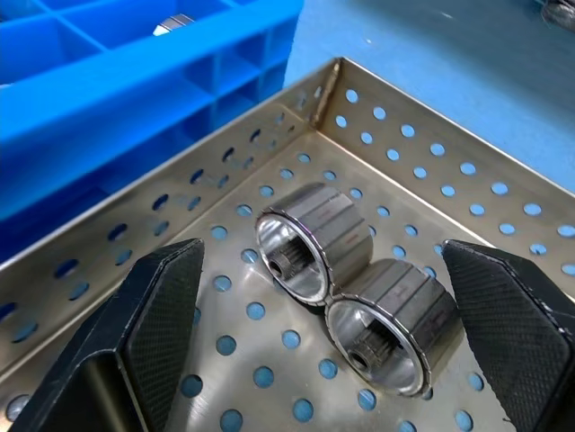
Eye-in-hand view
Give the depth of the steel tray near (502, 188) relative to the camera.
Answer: About 14.6 centimeters
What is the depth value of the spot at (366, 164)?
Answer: About 17.2 centimeters
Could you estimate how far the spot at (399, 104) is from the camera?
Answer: About 15.1 centimeters
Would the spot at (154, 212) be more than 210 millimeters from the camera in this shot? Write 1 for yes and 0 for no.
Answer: 0
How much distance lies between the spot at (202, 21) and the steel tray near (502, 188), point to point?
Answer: About 13.1 centimeters
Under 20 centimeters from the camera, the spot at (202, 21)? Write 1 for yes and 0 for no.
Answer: 1
